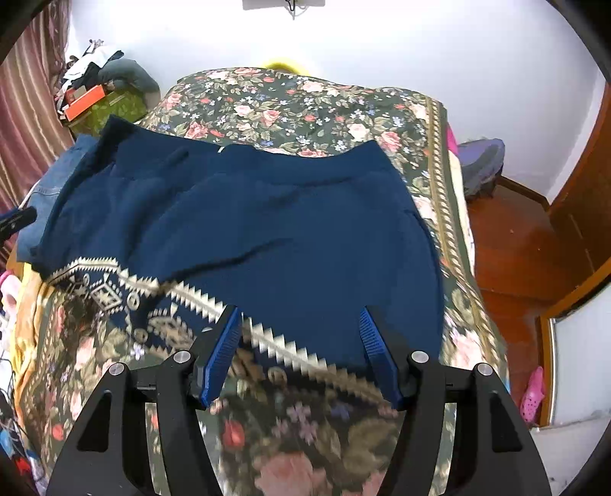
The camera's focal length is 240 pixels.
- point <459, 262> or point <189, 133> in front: point <459, 262>
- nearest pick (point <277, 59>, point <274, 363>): point <274, 363>
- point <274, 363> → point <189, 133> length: 47 cm
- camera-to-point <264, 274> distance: 15 cm
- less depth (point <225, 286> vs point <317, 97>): point <225, 286>
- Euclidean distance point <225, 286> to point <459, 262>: 34 cm
